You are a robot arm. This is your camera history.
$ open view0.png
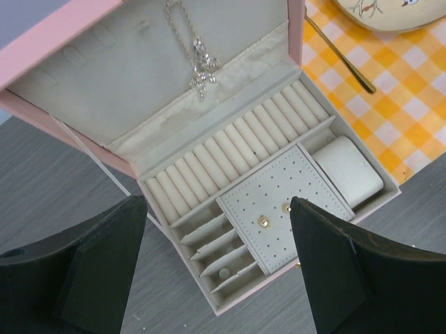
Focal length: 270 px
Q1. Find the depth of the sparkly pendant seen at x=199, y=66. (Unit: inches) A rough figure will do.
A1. 10 in

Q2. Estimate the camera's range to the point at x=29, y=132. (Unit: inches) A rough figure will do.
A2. 17 in

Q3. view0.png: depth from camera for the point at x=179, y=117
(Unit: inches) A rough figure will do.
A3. 11 in

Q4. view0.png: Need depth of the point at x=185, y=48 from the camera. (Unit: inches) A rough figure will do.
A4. 9 in

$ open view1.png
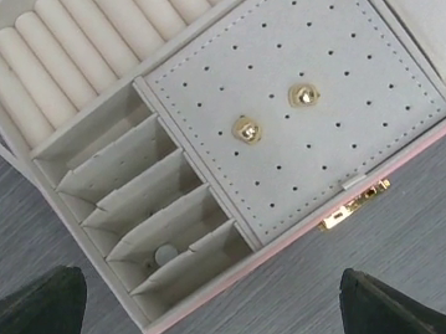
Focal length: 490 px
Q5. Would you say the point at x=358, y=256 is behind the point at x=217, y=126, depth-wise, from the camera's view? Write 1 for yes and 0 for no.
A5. 1

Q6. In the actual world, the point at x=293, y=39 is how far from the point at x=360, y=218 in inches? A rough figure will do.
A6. 5 in

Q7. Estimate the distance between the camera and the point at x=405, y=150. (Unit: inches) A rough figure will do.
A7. 8 in

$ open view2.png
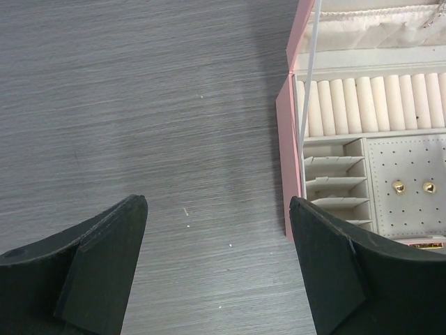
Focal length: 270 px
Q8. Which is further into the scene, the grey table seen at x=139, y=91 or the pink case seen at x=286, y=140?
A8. The grey table

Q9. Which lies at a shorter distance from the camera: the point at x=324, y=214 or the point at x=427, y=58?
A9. The point at x=324, y=214

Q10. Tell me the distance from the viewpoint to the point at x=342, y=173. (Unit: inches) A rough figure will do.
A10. 11 in

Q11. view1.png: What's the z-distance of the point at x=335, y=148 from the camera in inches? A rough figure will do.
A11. 9 in

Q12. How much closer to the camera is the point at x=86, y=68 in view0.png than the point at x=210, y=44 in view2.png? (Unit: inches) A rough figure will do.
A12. 6 in

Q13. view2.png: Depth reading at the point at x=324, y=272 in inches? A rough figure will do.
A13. 4 in

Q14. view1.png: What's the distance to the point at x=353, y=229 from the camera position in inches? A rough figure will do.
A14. 11 in

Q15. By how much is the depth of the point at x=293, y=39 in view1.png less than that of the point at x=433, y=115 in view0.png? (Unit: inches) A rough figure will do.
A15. 5 in

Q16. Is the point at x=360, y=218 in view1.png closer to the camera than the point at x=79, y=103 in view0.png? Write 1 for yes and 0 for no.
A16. 0

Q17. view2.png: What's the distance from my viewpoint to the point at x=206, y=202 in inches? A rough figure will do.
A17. 13 in

